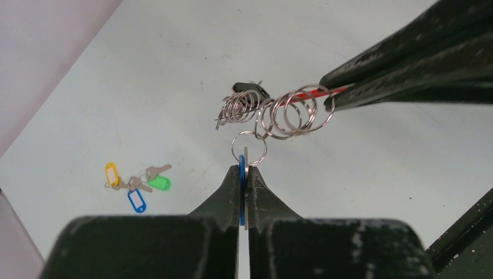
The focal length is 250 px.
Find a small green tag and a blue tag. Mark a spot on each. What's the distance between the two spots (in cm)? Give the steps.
Small green tag: at (161, 183), depth ≈ 45.4 cm
Blue tag: at (134, 195), depth ≈ 46.5 cm
Gap across the image ≈ 6.0 cm
Depth gap = 46.5 - 45.4 = 1.1 cm
Distance = √(gap across the image² + depth gap²) = √(6.0² + 1.1²) = 6.1 cm
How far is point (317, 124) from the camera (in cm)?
39.3
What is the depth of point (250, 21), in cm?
44.4
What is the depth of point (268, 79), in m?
0.42
